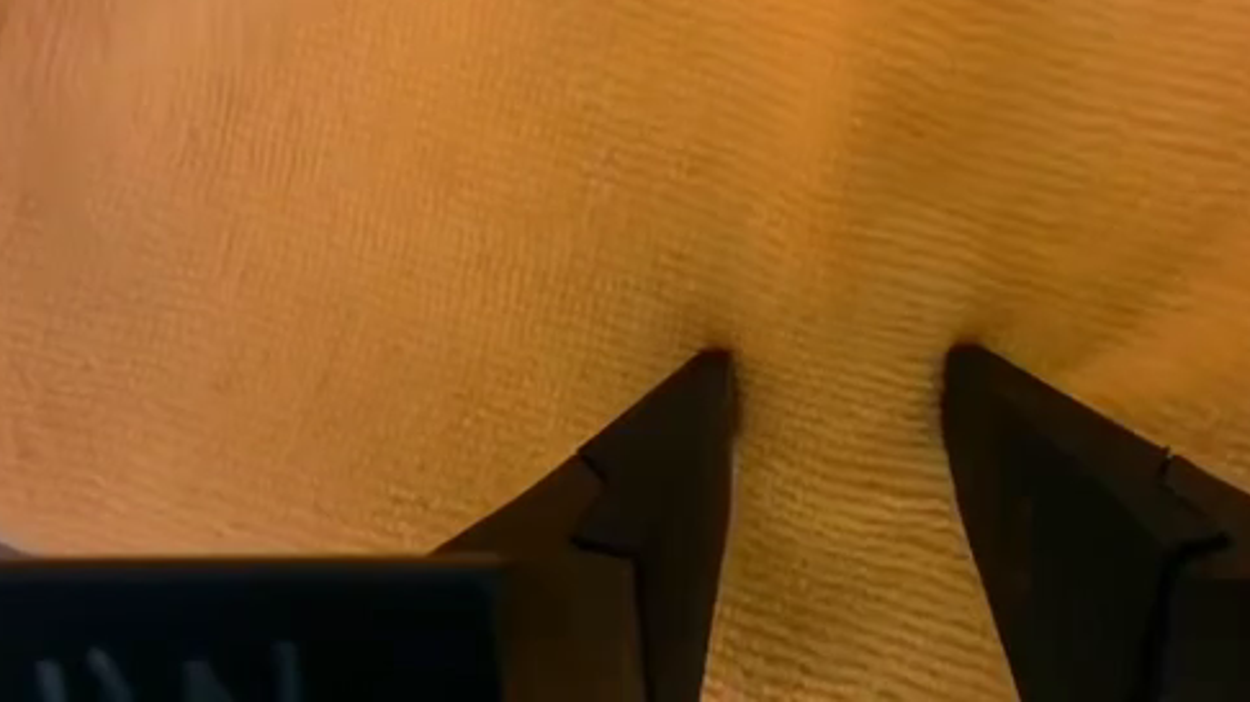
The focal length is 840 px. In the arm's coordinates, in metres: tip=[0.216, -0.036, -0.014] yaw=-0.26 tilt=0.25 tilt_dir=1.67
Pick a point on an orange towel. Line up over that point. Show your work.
Orange towel: pixel (495, 86)
Where the gripper would land: (827, 393)
Error right in the picture ≈ -0.044 m
Error up in the picture ≈ 0.040 m
Picture right, in the arm's axes = (cos(yaw), sin(yaw)) = (cos(-0.26), sin(-0.26)) = (0.966, -0.257)
Picture up, in the arm's axes = (-sin(yaw), cos(yaw)) = (0.257, 0.966)
Move = error right · picture right + error up · picture up = -0.044 · (0.966, -0.257) + 0.040 · (0.257, 0.966) = (-0.032, 0.050) m
New position = tip + move = (0.216, -0.036) + (-0.032, 0.050) = (0.184, 0.014) m
Length of the move = √((-0.032)² + 0.050²) = 0.059 m
Lined up before the move (within 0.02 m)? 0.059 ≥ 0.02, so no
